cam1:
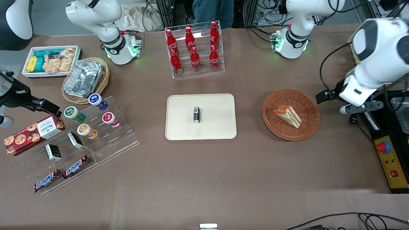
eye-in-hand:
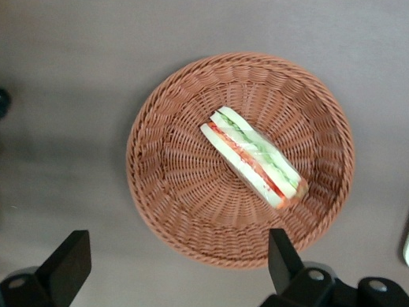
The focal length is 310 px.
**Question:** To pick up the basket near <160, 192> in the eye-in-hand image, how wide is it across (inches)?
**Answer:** 11.4

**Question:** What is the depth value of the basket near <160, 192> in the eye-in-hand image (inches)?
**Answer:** 17.0

